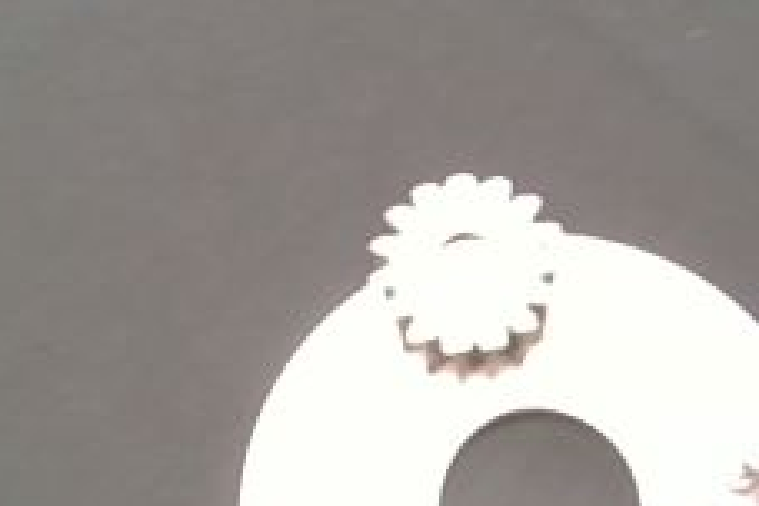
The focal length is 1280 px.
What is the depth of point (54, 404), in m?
0.31
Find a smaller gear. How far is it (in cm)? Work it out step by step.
Pixel: (464, 251)
Endpoints: (442, 362), (477, 179)
Apparent size = sqrt((477 - 442)^2 + (362 - 179)^2) = 186 px
Actual size: about 4.4 cm
Distance = focal length * actual size / apparent size = 1280 * 4.4 / 186 = 30.3 cm
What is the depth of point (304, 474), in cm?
30.1
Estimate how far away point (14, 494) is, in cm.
30.5
